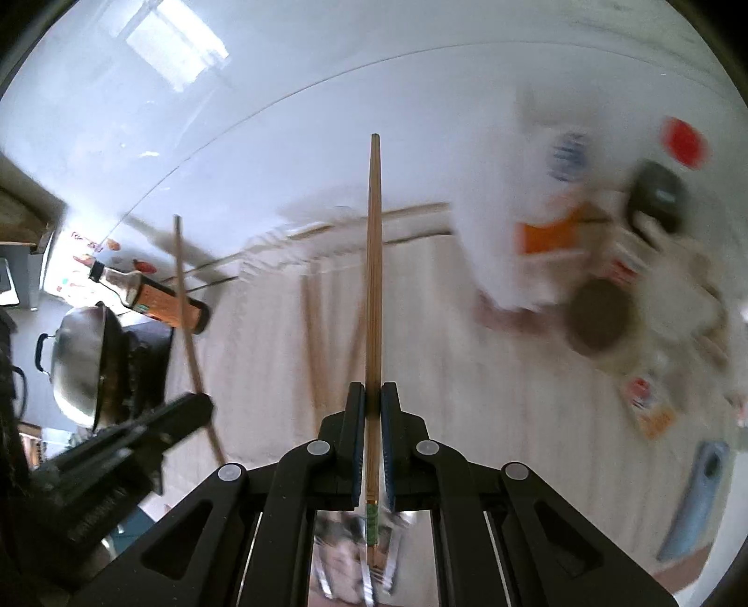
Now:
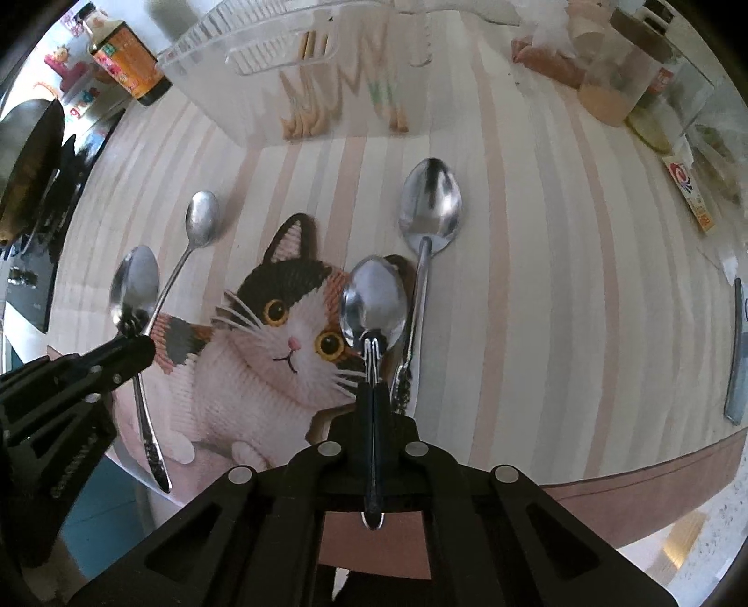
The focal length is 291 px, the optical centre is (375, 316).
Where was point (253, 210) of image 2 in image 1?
hidden
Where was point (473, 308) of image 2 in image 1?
[415, 562]
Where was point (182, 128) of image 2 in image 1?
[233, 406]
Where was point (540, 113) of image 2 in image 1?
[484, 421]
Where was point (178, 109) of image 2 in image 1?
[222, 377]
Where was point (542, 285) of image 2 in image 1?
hidden
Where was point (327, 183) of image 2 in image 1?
hidden
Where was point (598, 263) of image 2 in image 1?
hidden
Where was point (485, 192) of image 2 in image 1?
hidden
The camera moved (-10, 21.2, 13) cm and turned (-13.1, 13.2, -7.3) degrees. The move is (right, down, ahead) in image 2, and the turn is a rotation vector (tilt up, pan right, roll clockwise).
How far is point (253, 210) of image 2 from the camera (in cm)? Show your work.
In image 1: hidden, so can't triangulate
Estimated depth ≈ 17.4 cm
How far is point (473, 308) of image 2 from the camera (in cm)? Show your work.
In image 1: (415, 562)
Lens distortion: too large to triangulate
Estimated depth ≈ 15.3 cm
